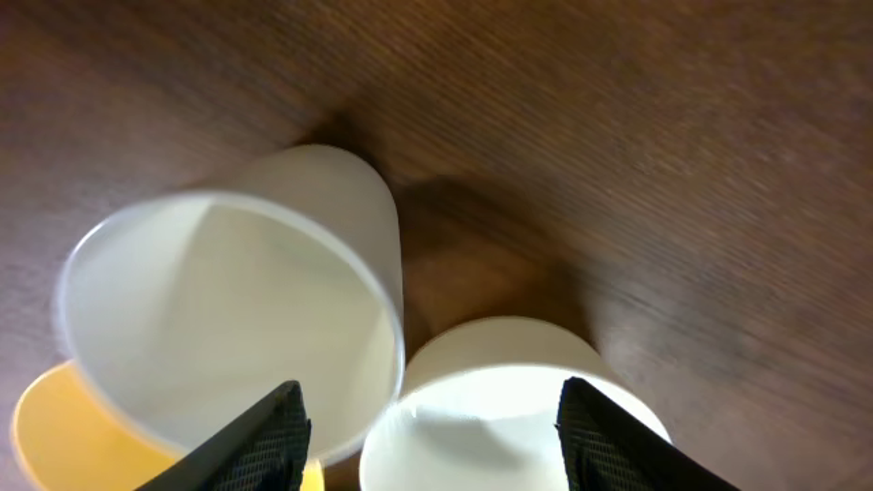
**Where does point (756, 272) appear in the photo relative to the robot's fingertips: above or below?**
above

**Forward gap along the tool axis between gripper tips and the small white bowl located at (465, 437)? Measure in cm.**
9cm

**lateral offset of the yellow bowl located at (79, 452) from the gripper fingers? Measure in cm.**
left by 15cm

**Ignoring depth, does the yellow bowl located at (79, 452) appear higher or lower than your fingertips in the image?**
lower

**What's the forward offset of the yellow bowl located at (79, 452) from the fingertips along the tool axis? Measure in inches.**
2in

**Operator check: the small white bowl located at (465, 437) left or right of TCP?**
right

